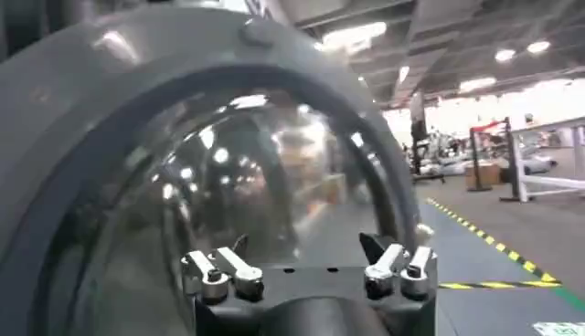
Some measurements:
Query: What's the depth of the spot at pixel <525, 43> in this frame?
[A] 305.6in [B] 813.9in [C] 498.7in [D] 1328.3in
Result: [A]
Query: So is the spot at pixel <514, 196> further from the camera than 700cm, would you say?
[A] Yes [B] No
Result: [B]
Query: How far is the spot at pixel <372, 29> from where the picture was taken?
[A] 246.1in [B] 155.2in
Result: [A]
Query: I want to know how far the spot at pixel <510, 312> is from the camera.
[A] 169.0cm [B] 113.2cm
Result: [B]
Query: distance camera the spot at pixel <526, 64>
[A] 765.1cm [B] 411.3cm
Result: [A]
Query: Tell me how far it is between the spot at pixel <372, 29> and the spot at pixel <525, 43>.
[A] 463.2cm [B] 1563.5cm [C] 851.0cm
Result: [A]
